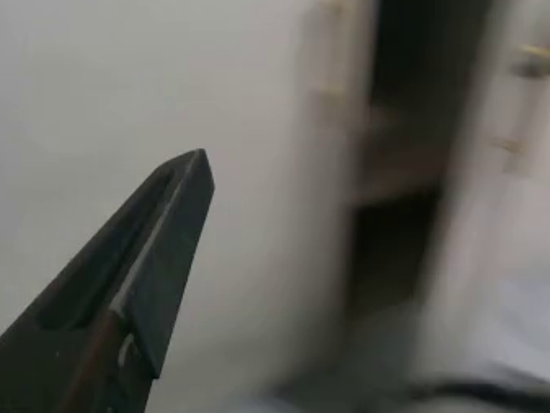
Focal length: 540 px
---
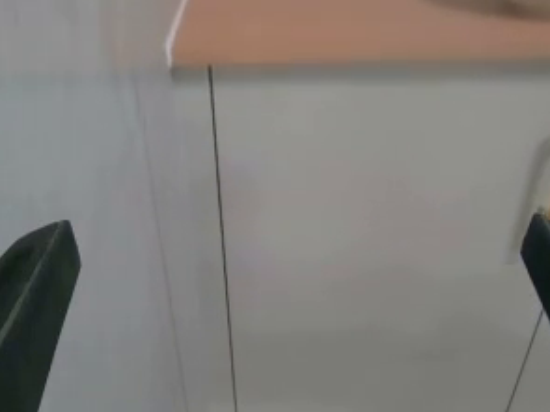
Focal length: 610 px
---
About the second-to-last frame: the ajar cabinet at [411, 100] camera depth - 57 centimeters
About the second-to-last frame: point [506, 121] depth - 65 centimeters
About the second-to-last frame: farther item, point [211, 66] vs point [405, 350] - Point [405, 350]
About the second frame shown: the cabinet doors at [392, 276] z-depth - 71 centimeters
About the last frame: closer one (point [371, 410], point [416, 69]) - Point [416, 69]
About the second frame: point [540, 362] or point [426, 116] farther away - Point [540, 362]
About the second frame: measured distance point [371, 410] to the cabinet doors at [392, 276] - 26 centimeters
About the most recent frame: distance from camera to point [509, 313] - 75 centimeters
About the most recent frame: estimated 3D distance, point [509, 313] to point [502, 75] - 32 centimeters
